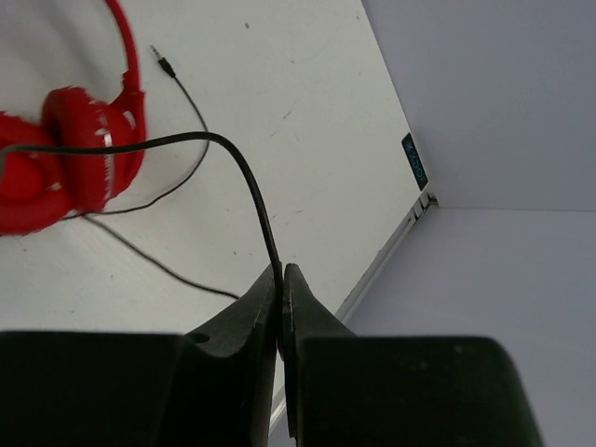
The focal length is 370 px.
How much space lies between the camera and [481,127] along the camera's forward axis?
0.568m

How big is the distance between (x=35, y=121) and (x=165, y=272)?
0.176 m

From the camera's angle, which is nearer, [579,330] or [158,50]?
[158,50]

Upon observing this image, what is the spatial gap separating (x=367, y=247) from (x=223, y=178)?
0.908 feet

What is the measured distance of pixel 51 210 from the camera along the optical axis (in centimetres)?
26.0

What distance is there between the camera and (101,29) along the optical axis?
1.075 feet

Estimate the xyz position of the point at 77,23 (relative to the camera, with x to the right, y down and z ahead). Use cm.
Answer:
(-19.3, -18.0, 31.6)

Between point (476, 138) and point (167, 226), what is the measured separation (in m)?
0.495

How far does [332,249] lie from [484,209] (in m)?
0.325

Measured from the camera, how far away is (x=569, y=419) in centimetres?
37.5

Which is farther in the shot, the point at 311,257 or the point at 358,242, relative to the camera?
the point at 358,242

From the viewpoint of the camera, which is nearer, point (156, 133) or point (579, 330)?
point (156, 133)

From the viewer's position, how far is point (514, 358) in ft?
1.462

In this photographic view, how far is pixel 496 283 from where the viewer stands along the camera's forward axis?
0.539 meters

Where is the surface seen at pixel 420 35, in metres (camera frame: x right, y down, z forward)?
(0.179, -0.284, 0.530)

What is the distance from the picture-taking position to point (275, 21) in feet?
1.468

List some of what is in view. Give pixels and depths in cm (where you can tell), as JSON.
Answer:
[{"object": "plug", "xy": [164, 61], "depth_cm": 36.2}, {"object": "thin black cable", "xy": [233, 154]}, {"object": "headphones", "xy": [70, 158], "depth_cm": 25.4}, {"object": "enclosure wall", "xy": [503, 112], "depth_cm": 53.2}]

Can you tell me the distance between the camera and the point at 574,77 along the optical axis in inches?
17.72
